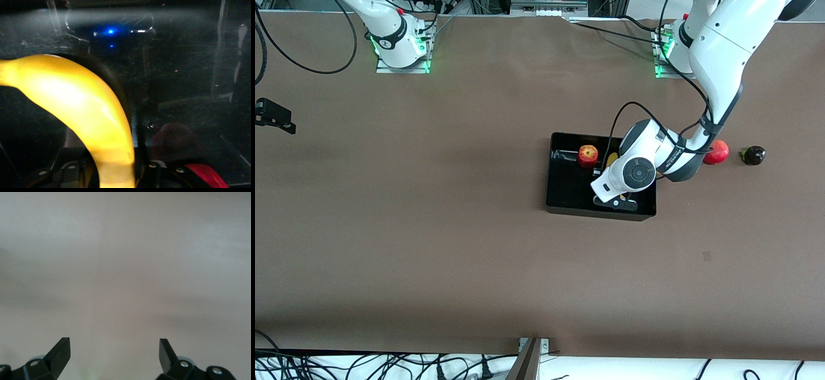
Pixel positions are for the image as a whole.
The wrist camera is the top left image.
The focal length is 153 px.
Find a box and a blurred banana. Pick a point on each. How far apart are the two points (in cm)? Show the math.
Box: pixel (188, 78), depth ≈ 12.7 cm
Blurred banana: pixel (78, 106), depth ≈ 9.9 cm
Gap across the image ≈ 8.6 cm
Depth gap = 12.7 − 9.9 = 2.8 cm
Straight-line distance = √(gap across the image² + depth gap²) = √(8.6² + 2.8²) = 9.0 cm
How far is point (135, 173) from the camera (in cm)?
13.6
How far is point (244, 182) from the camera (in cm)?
19.5
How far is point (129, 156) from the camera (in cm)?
11.7
